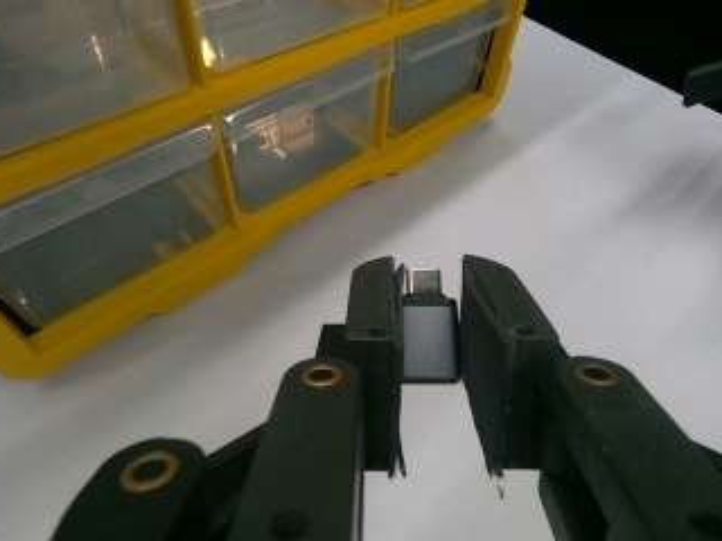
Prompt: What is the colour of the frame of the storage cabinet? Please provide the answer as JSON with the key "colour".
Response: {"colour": "yellow"}

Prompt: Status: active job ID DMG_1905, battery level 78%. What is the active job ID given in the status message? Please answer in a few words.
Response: DMG_1905

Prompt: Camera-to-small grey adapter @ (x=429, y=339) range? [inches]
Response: 3.5 inches

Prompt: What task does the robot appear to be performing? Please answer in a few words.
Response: Handling a small connector near a storage cabinet

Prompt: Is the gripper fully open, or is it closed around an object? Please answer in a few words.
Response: Closed around a small object

